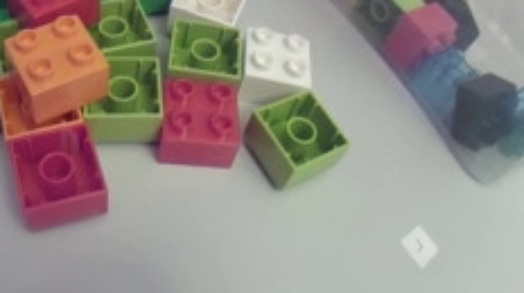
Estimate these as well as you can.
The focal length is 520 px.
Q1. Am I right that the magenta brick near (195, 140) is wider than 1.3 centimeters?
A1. yes

